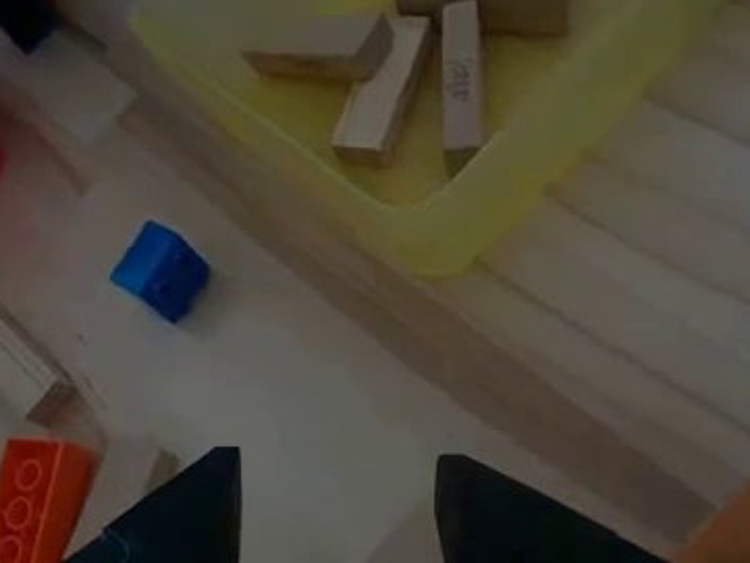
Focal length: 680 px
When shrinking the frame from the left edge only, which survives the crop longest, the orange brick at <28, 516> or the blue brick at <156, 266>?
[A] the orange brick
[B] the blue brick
[B] the blue brick
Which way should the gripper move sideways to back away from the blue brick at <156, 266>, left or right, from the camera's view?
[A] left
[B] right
[B] right
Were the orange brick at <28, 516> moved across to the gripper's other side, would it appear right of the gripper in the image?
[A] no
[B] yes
[B] yes
